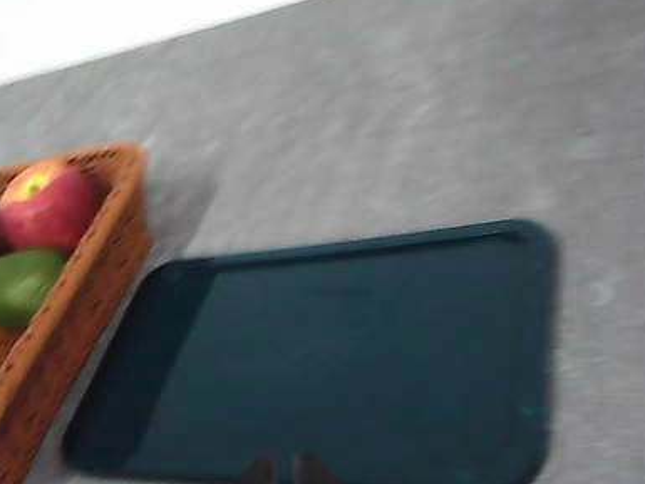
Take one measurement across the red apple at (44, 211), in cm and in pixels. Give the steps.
Physical span ~ 6.4 cm
Endpoints: (22, 248), (71, 167)
Span in the image = sqrt((71 - 22)**2 + (248 - 167)**2) = 95 px
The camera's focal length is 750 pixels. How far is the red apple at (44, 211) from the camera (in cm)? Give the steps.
Depth = focal length * physical span / span in the image = 750 * 6.4 / 95 = 50.5 cm
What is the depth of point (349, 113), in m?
0.56
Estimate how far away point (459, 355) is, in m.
0.36
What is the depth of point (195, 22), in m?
0.79
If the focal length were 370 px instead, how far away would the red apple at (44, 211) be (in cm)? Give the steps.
Depth = focal length * physical span / span in the image = 370 * 6.4 / 95 = 24.9 cm
